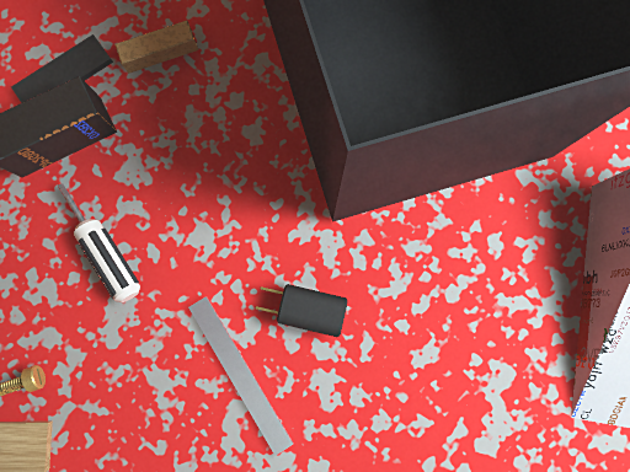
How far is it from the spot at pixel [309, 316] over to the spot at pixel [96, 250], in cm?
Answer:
14.2
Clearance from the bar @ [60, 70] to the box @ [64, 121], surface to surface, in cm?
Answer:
1.1
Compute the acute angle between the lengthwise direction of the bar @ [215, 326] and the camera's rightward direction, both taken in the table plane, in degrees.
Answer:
58
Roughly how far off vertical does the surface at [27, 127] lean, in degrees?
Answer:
90
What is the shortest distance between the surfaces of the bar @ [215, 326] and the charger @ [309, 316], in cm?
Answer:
2.5
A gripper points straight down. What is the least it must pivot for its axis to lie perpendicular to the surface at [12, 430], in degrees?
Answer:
0
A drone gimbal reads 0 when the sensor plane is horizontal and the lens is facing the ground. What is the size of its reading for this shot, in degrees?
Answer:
9
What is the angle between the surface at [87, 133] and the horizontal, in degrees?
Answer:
90
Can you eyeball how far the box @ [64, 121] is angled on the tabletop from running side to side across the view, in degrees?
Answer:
28
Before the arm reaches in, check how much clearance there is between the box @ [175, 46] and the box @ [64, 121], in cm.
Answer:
2.6
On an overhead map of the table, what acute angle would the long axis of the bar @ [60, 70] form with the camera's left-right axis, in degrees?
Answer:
36
